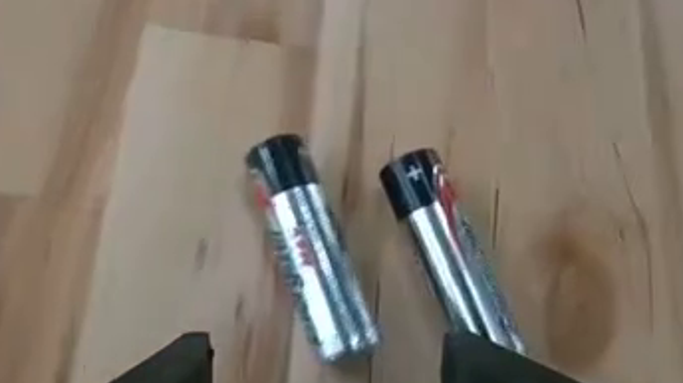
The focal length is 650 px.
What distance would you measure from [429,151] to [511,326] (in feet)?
0.14

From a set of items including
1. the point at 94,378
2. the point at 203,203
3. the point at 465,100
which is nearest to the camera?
the point at 94,378

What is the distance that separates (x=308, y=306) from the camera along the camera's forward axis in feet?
0.43

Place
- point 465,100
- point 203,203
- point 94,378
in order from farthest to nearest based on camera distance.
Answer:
1. point 465,100
2. point 203,203
3. point 94,378

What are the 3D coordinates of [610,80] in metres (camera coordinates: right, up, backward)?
(0.071, 0.029, -0.181)

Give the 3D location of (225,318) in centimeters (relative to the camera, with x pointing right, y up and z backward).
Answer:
(-2.5, -2.7, -13.4)

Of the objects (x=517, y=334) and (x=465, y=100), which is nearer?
(x=517, y=334)

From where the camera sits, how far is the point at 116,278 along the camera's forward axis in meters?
0.13

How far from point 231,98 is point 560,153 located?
8.3 centimetres

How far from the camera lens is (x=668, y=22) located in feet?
0.64

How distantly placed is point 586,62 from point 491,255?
0.07m

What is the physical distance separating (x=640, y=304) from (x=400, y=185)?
0.07 metres

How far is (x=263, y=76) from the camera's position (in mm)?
160

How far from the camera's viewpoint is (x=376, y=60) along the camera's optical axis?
16.9cm

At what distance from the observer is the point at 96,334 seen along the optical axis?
4.99 inches

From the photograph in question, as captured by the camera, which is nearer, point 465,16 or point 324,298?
point 324,298

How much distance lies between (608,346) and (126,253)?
0.11 metres

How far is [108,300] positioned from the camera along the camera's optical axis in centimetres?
13.0

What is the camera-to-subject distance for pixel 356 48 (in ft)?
0.55

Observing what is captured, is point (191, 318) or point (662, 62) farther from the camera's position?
point (662, 62)

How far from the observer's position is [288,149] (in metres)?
0.14

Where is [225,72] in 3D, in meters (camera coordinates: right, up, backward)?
(-0.029, 0.029, -0.158)

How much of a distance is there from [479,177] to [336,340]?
58 mm
